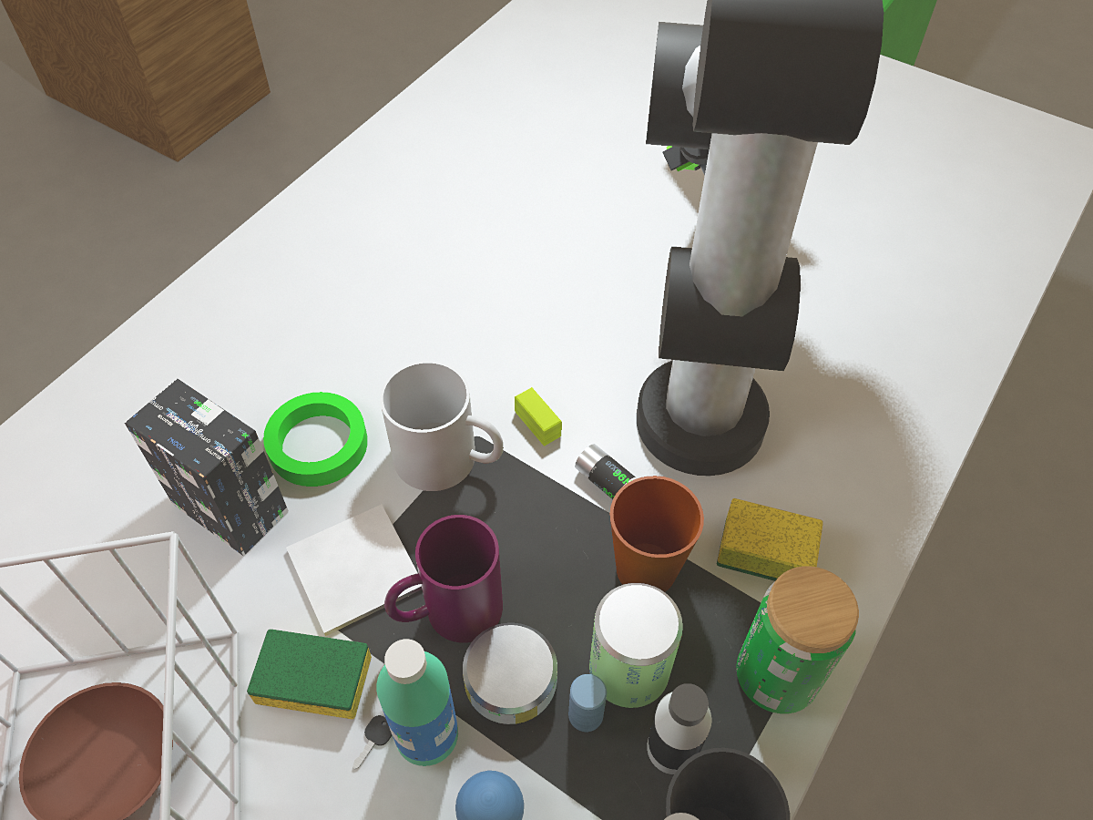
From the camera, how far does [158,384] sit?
1.097 meters

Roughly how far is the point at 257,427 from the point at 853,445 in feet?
2.124

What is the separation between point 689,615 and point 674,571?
6.2 centimetres

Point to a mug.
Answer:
[431, 407]

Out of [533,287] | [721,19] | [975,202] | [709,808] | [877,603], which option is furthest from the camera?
[975,202]

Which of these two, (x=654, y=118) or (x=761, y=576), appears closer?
(x=654, y=118)

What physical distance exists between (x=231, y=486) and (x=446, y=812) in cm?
34.6

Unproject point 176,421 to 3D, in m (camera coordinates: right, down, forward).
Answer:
(-0.337, 0.010, 0.889)

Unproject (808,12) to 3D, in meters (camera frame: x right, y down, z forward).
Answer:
(0.178, -0.270, 0.664)

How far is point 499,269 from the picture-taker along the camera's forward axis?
3.957ft

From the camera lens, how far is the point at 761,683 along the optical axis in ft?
2.779

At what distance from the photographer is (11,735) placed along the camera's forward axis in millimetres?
862

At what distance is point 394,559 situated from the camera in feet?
3.159

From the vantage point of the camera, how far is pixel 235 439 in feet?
2.879

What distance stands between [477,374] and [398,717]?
0.452 m

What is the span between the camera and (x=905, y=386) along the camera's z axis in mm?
1103

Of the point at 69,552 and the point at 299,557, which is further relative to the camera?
the point at 299,557

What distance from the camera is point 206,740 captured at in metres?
0.866
